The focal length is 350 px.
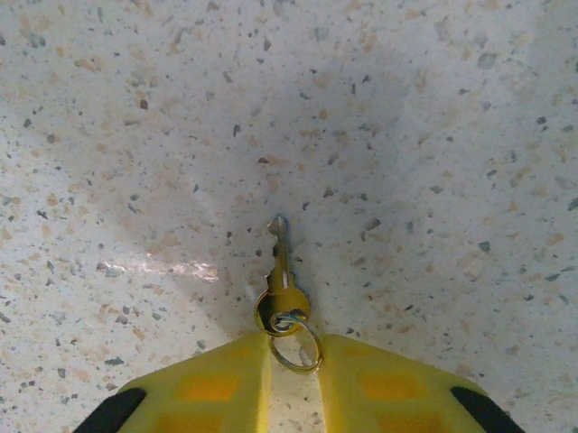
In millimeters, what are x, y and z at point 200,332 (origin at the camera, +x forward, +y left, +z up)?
(94, 24, -30)

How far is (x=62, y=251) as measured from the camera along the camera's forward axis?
9.2 cm

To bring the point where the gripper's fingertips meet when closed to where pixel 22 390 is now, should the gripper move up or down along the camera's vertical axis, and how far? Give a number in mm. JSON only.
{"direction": "down", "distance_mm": 17}

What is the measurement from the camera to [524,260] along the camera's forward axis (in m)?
0.080

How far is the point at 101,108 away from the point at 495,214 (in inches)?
3.64

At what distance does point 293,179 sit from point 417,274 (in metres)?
0.037

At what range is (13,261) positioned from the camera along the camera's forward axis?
94 mm

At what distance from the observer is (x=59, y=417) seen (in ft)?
0.354

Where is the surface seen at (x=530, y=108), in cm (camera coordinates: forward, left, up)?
(7.2, -4.9, 2.3)

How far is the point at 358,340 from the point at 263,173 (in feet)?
0.159

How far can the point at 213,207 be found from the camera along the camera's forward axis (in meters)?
0.085

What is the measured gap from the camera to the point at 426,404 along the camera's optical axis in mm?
59

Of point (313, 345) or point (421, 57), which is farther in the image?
point (313, 345)

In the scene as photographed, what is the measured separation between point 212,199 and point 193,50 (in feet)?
0.108

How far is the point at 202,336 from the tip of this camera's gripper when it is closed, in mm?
25

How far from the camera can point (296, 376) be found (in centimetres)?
9.5

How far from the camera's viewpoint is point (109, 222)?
0.089m

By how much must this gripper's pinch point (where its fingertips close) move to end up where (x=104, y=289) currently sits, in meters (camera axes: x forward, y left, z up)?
(0.001, 0.051, 0.016)

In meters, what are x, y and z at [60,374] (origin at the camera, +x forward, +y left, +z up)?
(0.103, 0.068, -0.046)

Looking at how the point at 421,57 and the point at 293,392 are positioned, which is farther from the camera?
the point at 293,392

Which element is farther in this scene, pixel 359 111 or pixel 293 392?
pixel 293 392

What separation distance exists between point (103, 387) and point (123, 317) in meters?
0.026

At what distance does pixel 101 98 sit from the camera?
0.080 meters

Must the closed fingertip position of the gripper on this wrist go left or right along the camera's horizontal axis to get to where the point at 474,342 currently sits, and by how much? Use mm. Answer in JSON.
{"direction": "right", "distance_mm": 44}

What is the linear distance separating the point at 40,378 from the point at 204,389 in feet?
0.221
